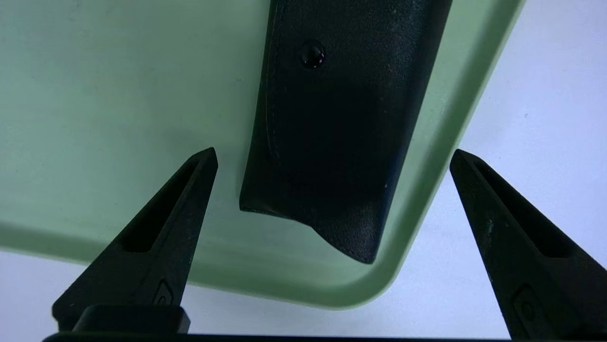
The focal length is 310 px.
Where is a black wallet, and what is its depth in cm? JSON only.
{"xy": [348, 57], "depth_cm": 11.4}
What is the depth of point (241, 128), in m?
0.155
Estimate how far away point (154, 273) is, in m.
0.070
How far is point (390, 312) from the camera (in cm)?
20.6
